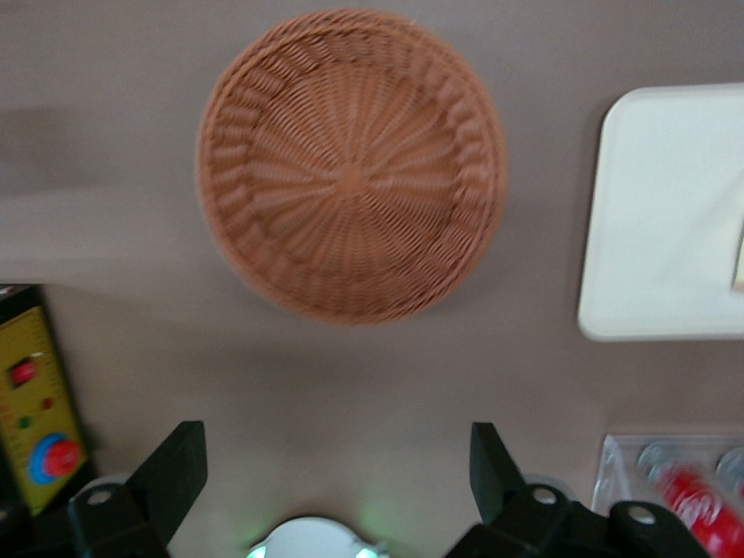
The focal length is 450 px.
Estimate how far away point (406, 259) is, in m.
0.495
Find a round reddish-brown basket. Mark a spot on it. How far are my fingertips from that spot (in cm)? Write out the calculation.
Where the fingertips would meet: pixel (341, 429), depth: about 16.3 cm
Round reddish-brown basket: pixel (352, 145), depth: about 45.5 cm
Ahead = object depth - fingertip depth = 45.5 - 16.3 = 29.2 cm
Right of the fingertips: about -1.0 cm
Down from the fingertips: about -19.3 cm
Total distance = sqrt(ahead^2 + right^2 + down^2) = sqrt(29.2^2 + (-1.0)^2 + (-19.3)^2) = 35.0 cm
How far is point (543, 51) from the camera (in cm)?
42.8
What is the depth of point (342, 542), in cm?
62.7
